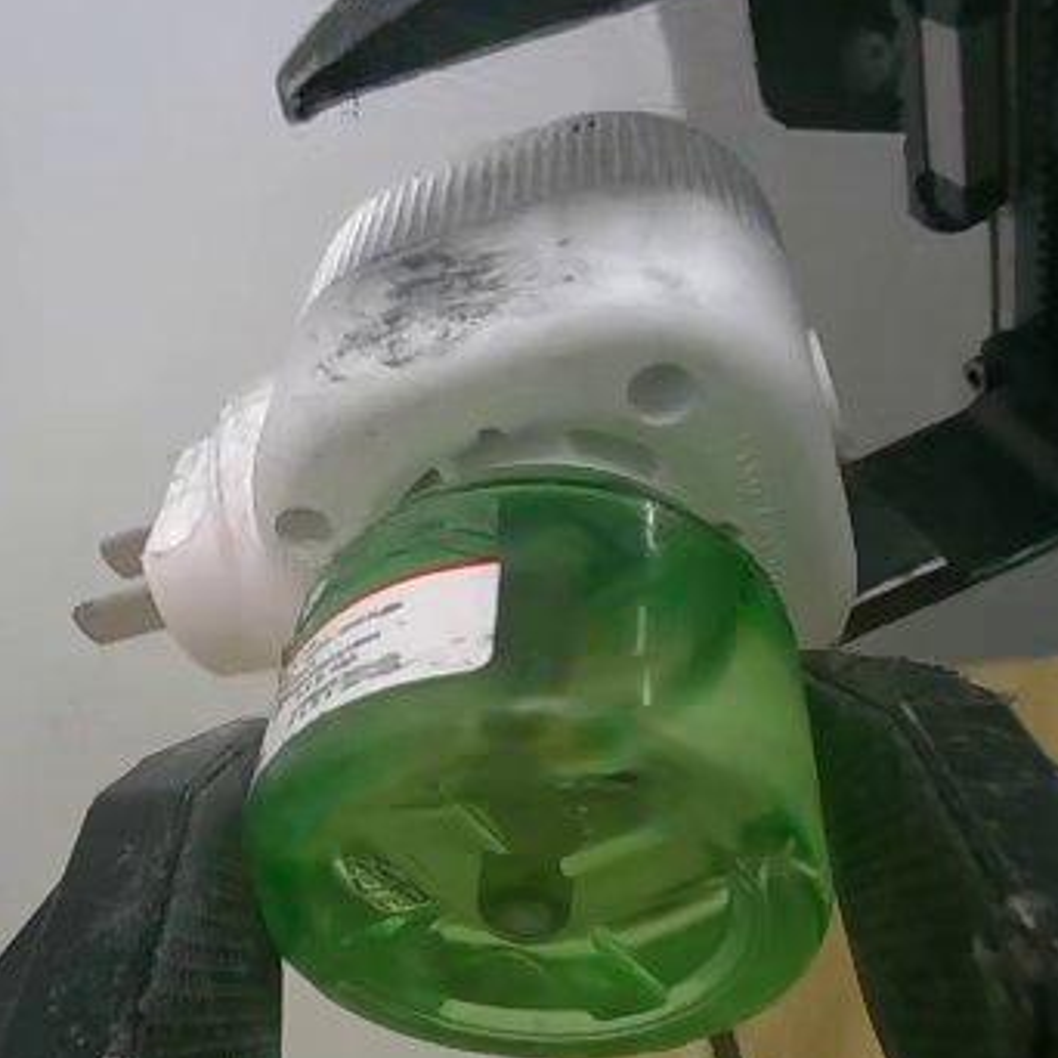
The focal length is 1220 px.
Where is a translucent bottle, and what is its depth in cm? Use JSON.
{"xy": [539, 833], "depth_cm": 8.4}
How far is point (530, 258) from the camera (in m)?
0.103
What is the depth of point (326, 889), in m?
0.088
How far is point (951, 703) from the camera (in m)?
0.085
